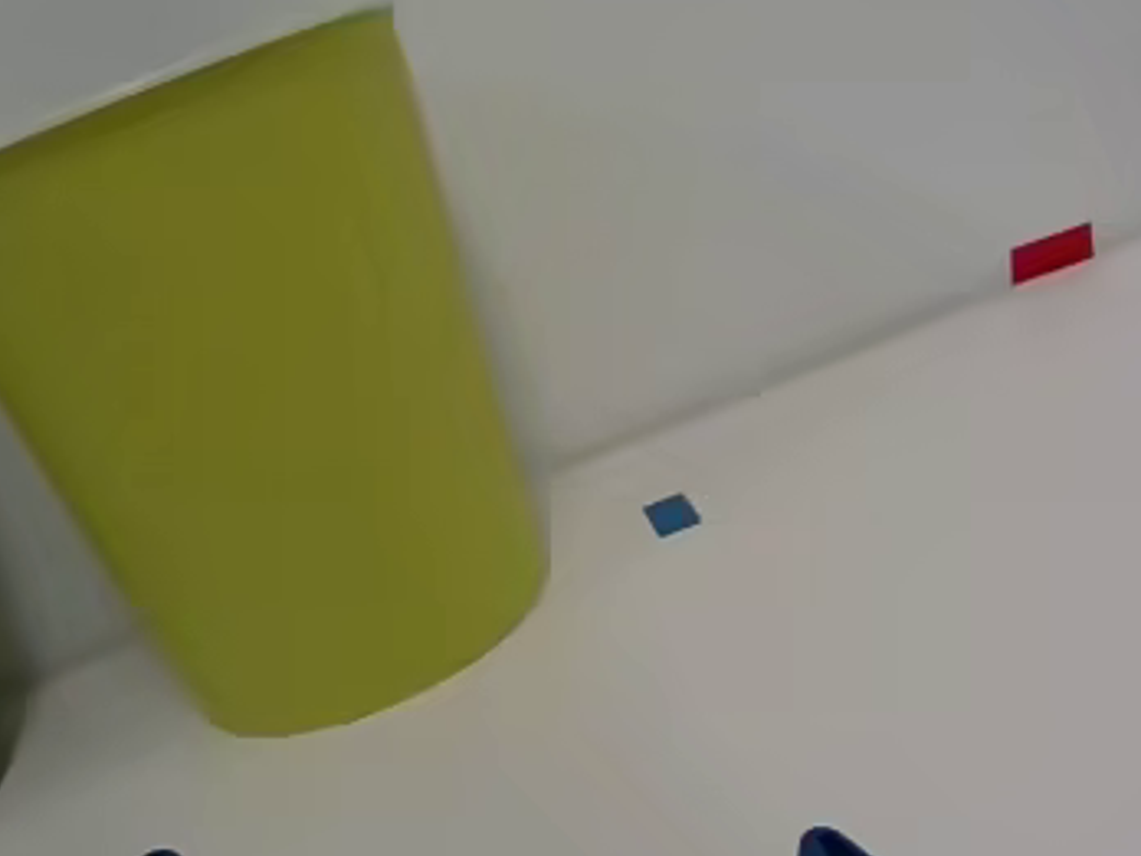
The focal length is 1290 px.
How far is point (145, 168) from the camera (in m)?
0.397
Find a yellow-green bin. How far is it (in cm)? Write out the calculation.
Location: (260, 352)
Endpoints: (130, 100), (378, 707)
Size in pixels = sqrt((378 - 130)**2 + (707 - 100)**2) = 656 px
Real size ~ 22.8 cm
Distance = focal length * real size / size in pixels = 1290 * 22.8 / 656 = 44.8 cm
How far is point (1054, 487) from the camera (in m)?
0.452
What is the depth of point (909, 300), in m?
0.661
